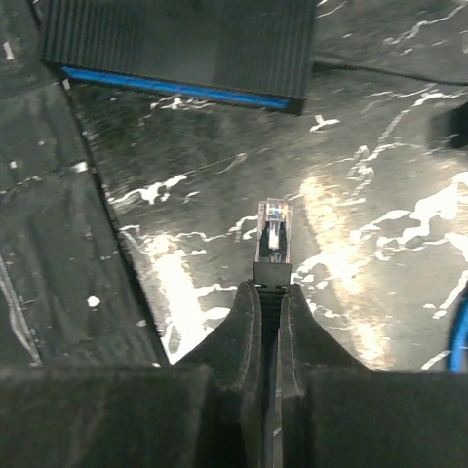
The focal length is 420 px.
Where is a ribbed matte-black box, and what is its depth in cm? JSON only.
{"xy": [204, 49], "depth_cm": 21.7}
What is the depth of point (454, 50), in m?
0.254
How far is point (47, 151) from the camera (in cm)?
24.0
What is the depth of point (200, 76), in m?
0.217
